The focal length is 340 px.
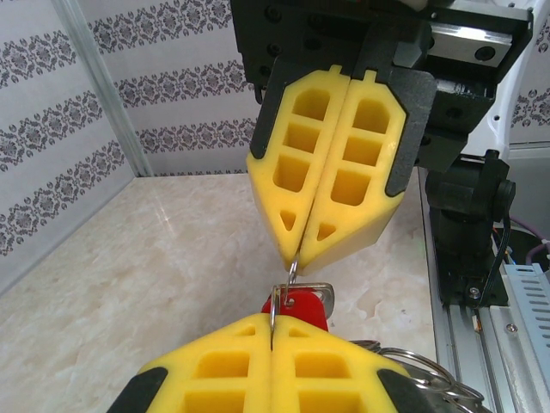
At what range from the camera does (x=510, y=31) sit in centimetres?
11.1

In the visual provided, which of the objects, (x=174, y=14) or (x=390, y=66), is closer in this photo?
(x=390, y=66)

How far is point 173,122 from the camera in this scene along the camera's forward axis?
87.2 centimetres

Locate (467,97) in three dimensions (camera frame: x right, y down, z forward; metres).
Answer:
(0.074, -0.042, 0.125)

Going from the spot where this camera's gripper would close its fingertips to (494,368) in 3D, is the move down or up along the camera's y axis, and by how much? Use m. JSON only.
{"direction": "down", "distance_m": 0.123}

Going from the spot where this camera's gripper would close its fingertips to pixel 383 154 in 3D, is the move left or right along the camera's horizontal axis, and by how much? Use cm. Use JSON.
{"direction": "right", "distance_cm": 3.4}

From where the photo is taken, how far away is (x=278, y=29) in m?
0.124

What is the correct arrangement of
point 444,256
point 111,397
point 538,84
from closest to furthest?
point 111,397
point 444,256
point 538,84

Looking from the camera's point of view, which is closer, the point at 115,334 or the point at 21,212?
the point at 115,334

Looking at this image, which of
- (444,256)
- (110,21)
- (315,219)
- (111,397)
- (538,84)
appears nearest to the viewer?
(315,219)

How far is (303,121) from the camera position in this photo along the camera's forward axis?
0.110 metres

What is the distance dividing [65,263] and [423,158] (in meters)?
0.685

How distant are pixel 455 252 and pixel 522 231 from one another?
0.122 meters

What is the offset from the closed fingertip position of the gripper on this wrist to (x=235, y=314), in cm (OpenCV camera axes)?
(-4.6, 10.8, 36.3)

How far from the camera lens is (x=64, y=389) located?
41.5 centimetres

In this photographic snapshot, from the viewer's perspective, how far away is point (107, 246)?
2.182ft

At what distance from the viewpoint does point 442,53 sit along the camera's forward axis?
12.2 cm

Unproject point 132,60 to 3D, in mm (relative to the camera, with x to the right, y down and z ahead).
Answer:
(-326, -355, 802)

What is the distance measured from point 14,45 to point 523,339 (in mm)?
957

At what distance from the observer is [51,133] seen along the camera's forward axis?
74.4 centimetres

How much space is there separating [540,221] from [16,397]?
2.423 feet

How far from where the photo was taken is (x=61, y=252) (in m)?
0.684

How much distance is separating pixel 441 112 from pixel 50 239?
2.684 feet

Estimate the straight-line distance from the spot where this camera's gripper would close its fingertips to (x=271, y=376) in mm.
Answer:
31

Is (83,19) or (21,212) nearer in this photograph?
(21,212)

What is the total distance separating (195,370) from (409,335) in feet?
1.223

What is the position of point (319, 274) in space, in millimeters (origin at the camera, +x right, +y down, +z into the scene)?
(71, 93, 484)
